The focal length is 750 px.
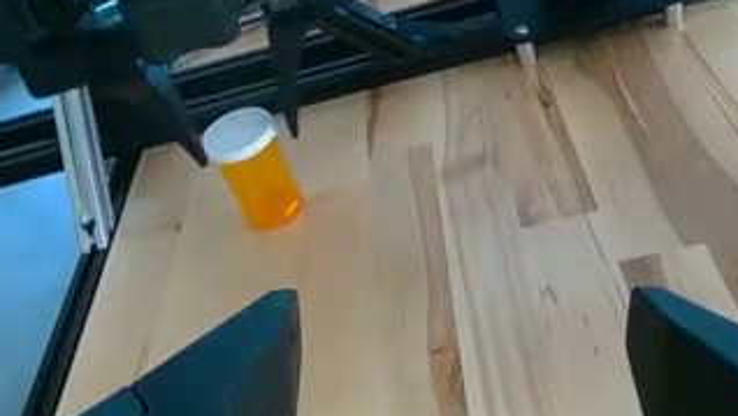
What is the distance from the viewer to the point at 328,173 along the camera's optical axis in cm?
50.3

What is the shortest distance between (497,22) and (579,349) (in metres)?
0.276

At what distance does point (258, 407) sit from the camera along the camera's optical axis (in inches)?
3.32

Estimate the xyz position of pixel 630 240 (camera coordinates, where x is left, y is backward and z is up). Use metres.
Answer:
(-0.136, -0.385, -0.017)

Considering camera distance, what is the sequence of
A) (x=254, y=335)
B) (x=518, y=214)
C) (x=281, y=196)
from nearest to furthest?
(x=254, y=335)
(x=518, y=214)
(x=281, y=196)

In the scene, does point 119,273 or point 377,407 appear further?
point 119,273

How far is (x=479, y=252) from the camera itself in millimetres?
411

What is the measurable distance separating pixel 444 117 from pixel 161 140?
0.743 ft

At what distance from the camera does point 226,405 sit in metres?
0.074

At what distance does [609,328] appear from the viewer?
13.81 inches

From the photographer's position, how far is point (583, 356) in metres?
0.345

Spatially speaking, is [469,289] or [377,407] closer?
[377,407]

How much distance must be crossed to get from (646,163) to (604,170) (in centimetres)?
2.3

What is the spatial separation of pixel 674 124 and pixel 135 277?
0.343 metres

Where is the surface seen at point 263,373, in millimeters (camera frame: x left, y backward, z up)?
(12, -86, -18)

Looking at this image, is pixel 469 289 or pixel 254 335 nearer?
pixel 254 335

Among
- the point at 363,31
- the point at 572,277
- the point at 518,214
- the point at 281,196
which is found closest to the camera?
the point at 572,277

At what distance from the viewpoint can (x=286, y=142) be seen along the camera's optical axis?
54.2 cm

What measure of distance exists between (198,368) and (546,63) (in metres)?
0.475

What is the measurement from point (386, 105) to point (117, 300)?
0.223 metres

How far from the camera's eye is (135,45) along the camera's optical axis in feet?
1.149

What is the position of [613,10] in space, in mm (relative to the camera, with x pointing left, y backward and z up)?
(-169, -507, 136)

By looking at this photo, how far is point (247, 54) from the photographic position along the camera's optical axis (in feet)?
1.999
